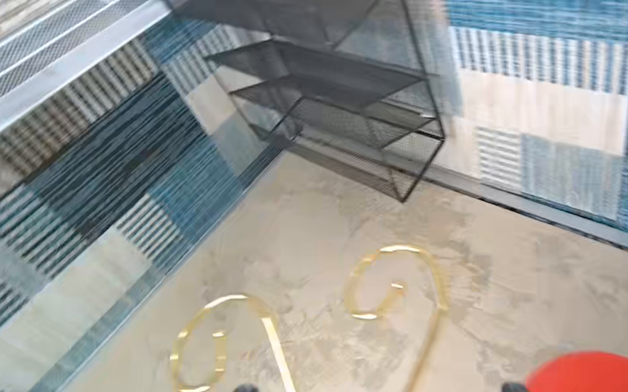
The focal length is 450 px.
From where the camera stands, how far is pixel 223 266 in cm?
79.1

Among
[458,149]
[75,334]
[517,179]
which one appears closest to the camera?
[517,179]

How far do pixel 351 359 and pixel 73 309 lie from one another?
1.585ft

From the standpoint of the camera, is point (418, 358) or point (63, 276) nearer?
point (418, 358)

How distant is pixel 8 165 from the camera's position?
689 mm

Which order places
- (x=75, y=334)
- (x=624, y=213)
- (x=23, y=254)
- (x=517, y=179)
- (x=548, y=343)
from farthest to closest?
(x=75, y=334) → (x=23, y=254) → (x=517, y=179) → (x=624, y=213) → (x=548, y=343)

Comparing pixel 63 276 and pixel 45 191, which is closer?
pixel 45 191

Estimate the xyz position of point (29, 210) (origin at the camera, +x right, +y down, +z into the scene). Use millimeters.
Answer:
(-401, 15, 722)

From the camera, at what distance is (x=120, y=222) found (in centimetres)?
81.7

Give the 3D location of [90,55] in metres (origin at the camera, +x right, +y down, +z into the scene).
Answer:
(-0.282, -0.173, 0.622)

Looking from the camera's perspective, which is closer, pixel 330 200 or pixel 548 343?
pixel 548 343

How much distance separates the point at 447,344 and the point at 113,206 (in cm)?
56.9

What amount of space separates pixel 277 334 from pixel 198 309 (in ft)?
0.51

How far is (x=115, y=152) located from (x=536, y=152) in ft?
2.12

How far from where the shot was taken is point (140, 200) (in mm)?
831

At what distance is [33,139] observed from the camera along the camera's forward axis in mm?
697

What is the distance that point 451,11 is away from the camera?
51.8cm

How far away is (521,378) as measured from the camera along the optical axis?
1.620 feet

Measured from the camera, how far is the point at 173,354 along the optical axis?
71.7 cm

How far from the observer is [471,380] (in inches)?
20.37

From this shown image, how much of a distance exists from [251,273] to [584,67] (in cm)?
55.3

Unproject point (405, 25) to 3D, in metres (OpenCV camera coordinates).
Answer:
(0.122, -0.211, 0.569)

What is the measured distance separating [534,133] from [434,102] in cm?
13.9
